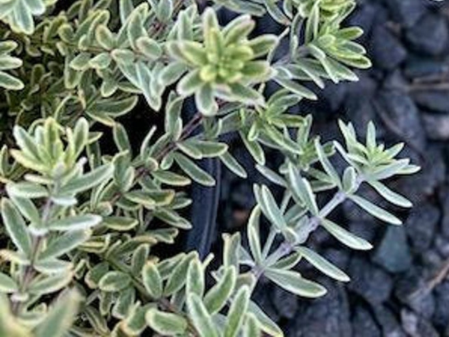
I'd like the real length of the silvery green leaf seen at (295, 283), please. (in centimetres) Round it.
2 centimetres.
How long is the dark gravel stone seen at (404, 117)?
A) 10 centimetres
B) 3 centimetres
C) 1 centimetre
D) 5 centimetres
B) 3 centimetres
